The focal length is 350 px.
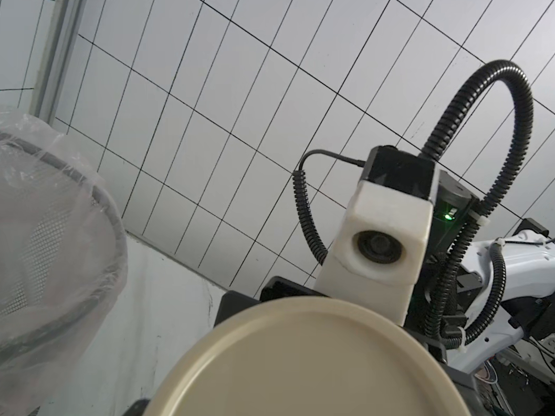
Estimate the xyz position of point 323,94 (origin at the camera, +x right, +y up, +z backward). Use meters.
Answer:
(0.087, 0.193, -0.642)

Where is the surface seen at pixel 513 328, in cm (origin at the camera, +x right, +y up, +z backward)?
(29.9, -14.3, -42.7)

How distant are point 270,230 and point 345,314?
65.7 centimetres

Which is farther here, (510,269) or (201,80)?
(201,80)

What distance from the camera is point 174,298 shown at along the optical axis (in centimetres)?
65.0

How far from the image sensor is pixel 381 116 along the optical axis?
0.634 m

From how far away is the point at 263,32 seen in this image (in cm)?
62.7

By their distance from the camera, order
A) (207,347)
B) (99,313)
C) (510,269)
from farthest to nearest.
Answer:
(510,269) > (99,313) > (207,347)

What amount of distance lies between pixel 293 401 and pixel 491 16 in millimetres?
668

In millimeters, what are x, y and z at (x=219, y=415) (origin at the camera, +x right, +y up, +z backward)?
(-14, -47, -86)

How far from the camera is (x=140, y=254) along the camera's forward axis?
27.70 inches

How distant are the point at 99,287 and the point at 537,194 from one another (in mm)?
719

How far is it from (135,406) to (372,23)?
633 mm

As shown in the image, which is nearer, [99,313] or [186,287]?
[99,313]

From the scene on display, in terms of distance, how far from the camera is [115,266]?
0.259 meters

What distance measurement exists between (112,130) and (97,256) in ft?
1.752

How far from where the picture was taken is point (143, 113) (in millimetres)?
715

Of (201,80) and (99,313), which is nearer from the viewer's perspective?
(99,313)

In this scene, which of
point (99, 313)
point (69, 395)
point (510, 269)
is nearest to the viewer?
point (99, 313)

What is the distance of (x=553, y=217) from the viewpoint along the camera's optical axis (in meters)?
0.638

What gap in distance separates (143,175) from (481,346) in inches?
26.33

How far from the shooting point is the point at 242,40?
639 mm

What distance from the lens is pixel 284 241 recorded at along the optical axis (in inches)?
29.60
